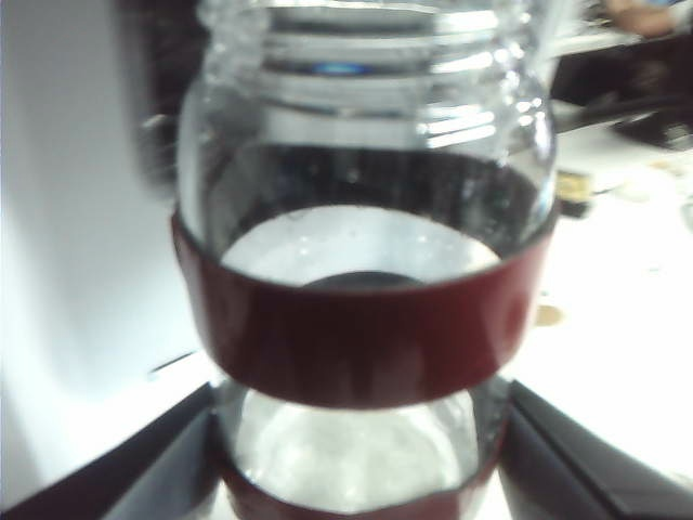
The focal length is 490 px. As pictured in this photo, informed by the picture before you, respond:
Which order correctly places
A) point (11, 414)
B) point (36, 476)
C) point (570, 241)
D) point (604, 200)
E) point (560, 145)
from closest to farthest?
point (11, 414) → point (36, 476) → point (570, 241) → point (604, 200) → point (560, 145)

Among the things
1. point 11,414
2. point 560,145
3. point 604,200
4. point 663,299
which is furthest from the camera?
point 560,145

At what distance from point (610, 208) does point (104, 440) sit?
1.492 feet

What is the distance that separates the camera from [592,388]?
0.295 m

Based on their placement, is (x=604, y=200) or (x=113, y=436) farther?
(x=604, y=200)

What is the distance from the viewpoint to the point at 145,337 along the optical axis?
0.684ft

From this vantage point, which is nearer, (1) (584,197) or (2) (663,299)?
(2) (663,299)

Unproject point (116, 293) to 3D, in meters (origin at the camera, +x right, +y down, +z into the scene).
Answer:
(-0.089, 0.012, 0.184)

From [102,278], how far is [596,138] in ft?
2.031

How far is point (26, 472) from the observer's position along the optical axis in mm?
176

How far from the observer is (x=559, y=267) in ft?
1.294

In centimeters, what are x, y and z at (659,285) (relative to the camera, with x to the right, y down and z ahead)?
(23.4, 1.8, 38.0)

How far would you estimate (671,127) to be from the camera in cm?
63.2

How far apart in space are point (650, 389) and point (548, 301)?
3.41 inches

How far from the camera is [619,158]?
57.3cm

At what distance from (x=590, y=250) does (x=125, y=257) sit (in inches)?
14.42

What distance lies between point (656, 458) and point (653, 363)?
75mm

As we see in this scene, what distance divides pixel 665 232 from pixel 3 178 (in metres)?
0.484

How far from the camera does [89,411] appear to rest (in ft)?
0.682

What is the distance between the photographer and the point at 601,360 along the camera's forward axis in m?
0.314

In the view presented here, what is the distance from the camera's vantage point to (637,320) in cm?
34.6

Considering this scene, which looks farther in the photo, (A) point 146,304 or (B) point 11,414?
(A) point 146,304

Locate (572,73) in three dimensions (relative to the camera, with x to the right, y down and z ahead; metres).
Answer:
(0.659, -0.574, 1.505)
